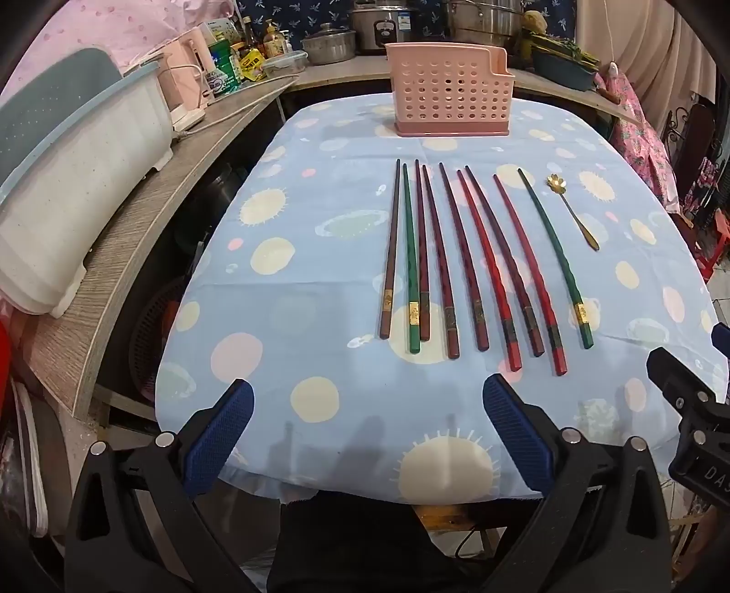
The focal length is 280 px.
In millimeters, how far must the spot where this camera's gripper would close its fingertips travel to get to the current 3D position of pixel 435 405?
73

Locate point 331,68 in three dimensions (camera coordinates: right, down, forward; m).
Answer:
(-0.103, -0.672, 0.625)

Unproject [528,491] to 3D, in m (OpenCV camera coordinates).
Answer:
(0.107, 0.129, 0.128)

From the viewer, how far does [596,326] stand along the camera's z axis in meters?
0.178

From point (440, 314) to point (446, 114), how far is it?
0.308m

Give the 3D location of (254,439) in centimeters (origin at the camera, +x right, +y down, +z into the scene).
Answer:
(-8.0, 10.4, 17.2)

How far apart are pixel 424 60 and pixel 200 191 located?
1.650 ft

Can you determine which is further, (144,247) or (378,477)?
(144,247)

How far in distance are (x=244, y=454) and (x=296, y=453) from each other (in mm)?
42

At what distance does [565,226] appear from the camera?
0.786 ft

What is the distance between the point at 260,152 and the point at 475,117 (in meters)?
0.577

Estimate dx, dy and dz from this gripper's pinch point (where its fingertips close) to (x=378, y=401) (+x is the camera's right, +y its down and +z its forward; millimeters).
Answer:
(8, 36, 49)

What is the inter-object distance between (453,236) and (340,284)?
113 millimetres

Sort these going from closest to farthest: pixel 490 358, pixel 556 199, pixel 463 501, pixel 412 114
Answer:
pixel 463 501
pixel 490 358
pixel 556 199
pixel 412 114

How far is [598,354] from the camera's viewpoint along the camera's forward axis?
0.544ft

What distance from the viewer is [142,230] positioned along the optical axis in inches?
9.30

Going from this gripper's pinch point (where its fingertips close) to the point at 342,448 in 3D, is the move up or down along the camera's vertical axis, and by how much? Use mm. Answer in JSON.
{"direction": "down", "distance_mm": 65}

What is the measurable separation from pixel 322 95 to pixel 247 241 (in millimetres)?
562

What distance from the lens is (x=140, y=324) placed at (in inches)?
18.66

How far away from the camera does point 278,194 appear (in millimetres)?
325

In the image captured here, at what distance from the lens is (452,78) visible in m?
0.282

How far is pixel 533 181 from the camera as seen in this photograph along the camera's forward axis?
0.283 metres

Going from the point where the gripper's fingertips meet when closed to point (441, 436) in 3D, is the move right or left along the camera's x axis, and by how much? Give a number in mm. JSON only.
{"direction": "right", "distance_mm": 49}

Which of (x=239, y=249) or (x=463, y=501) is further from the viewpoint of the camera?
(x=239, y=249)

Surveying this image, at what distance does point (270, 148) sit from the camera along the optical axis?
16.32 inches

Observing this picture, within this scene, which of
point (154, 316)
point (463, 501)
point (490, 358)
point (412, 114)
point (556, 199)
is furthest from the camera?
point (154, 316)
